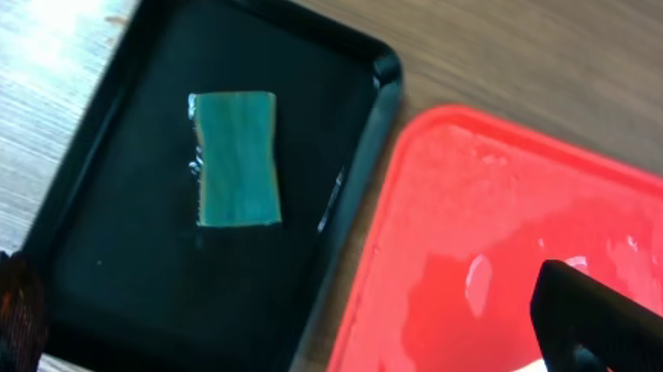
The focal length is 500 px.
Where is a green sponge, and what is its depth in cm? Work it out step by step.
Location: (231, 114)
Endpoints: (233, 93), (239, 225)
Apparent size = sqrt((239 - 233)^2 + (225 - 93)^2) = 132 px
Physical size ≈ 9.0 cm
Depth = focal length * physical size / apparent size = 500 * 9.0 / 132 = 34.1 cm
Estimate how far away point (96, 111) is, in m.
0.346
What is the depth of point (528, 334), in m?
0.376
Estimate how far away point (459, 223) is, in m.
0.377
